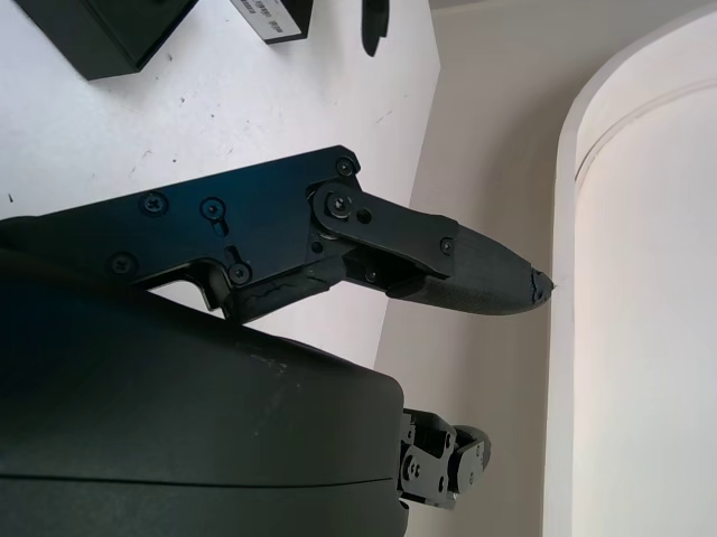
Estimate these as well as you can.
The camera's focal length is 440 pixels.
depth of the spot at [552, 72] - 94.2 cm
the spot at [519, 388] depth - 68.6 cm
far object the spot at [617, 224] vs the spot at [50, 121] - the spot at [617, 224]
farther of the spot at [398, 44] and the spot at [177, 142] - the spot at [398, 44]
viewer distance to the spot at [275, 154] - 40.5 cm
